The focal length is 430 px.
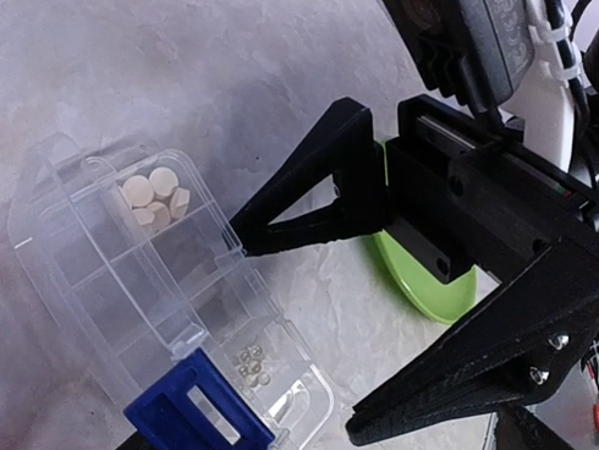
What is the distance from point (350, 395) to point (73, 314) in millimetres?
145

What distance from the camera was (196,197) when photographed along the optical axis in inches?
7.62

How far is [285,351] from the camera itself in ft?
0.65

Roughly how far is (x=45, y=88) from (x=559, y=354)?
210mm

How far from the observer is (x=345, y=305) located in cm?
24.1

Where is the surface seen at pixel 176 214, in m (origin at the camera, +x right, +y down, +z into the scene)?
(-0.053, -0.004, 0.182)

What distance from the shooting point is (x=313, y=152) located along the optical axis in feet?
0.55

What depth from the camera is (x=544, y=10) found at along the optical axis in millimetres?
93

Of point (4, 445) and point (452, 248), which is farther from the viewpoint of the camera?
point (452, 248)

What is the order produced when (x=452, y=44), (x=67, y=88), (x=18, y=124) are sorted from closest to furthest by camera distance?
(x=452, y=44) < (x=18, y=124) < (x=67, y=88)

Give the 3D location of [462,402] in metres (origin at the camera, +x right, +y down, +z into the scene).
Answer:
(0.048, 0.053, 0.115)

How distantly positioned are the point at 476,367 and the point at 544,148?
7.9 cm

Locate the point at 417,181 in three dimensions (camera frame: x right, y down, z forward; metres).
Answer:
(0.049, -0.018, 0.176)

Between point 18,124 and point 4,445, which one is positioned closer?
point 4,445

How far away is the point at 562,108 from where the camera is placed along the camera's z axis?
0.11m

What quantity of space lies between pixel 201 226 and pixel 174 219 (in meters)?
0.01

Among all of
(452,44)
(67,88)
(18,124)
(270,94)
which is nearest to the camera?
(452,44)

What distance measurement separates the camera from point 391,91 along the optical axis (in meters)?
0.41

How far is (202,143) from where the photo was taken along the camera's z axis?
0.21 meters

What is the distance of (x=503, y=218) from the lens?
0.13m

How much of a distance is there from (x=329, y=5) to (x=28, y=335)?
1.264ft

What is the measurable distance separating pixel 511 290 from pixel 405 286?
0.560 feet
